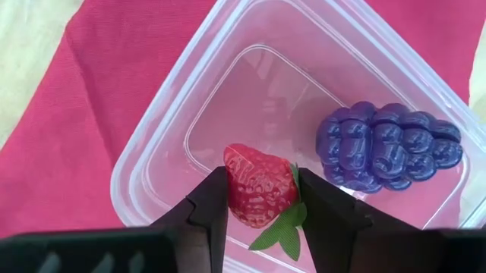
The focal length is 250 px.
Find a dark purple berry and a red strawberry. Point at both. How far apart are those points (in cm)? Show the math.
Dark purple berry: pixel (418, 136), depth ≈ 10.6 cm
Red strawberry: pixel (262, 188), depth ≈ 9.4 cm
Gap in the image plane ≈ 7.1 cm
Depth gap = 10.6 - 9.4 = 1.2 cm
Distance = sqrt(gap in the image plane^2 + depth gap^2) = sqrt(7.1^2 + 1.2^2) = 7.2 cm
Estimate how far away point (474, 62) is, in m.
0.166
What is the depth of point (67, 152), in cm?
13.0
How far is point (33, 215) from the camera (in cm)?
13.6
